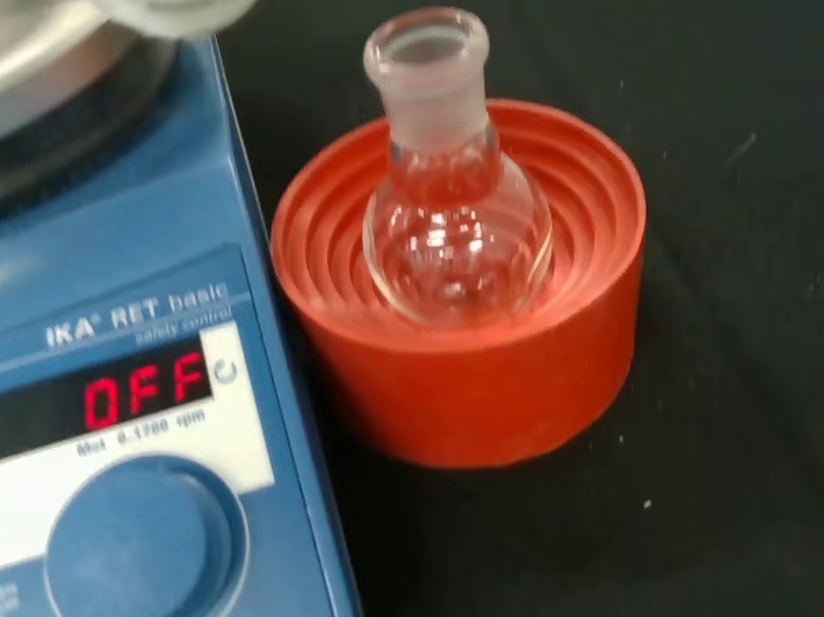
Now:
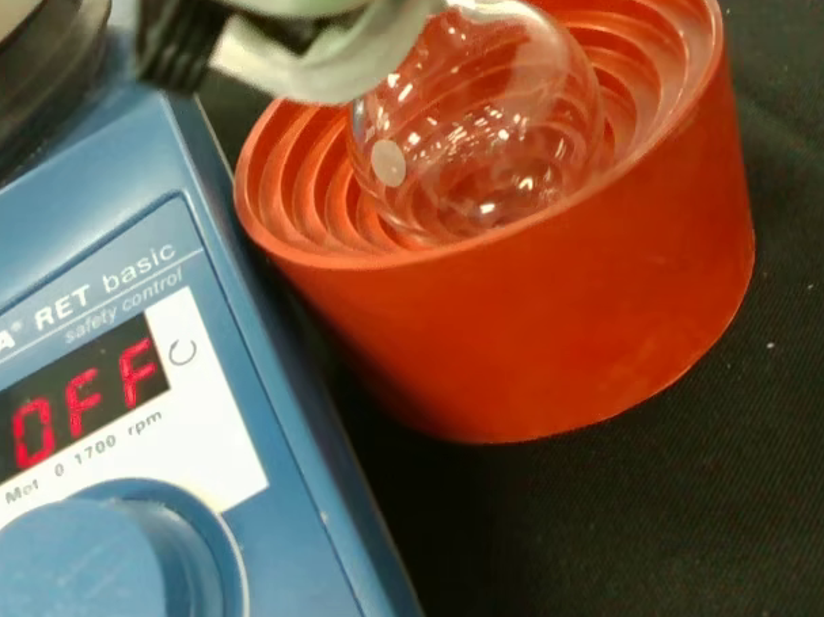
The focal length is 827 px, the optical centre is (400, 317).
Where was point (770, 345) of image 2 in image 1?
[621, 437]
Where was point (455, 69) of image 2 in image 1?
[455, 199]
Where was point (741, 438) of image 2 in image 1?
[587, 501]
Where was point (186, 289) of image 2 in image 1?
[233, 323]
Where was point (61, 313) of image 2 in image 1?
[134, 319]
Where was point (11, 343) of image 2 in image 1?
[90, 332]
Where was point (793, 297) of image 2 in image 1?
[646, 408]
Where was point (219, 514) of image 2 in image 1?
[236, 495]
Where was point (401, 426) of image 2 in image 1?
[353, 435]
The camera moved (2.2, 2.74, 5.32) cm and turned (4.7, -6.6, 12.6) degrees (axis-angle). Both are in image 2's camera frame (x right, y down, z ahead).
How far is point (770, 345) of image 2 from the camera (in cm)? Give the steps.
In image 1: (621, 437)
Lens distortion: small
Corrected for the turn = (621, 437) rotated by (-4.7, 6.6, -12.6) degrees = (760, 448)
Shift in y = 448 - 345 = 103 px
Pixels from centre = 448 - 317 = 131 px
Depth = (focal length * move down - pixels from centre * move ahead) / shift = (827 * 2.74 - 131 * 5.32) / 103 = (2265.98 - 696.92) / 103 = 1569.06 / 103 = 15.2 cm
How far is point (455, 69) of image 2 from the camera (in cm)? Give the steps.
In image 1: (455, 199)
Lens distortion: small
Corrected for the turn = (455, 199) rotated by (-4.7, 6.6, -12.6) degrees = (530, 246)
Shift in y = 246 - 69 = 177 px
Pixels from centre = 246 - 317 = -71 px
Depth = (focal length * move down - pixels from centre * move ahead) / shift = (827 * 2.74 - (-71) * 5.32) / 177 = (2265.98 - (-377.72)) / 177 = 2643.7 / 177 = 14.9 cm
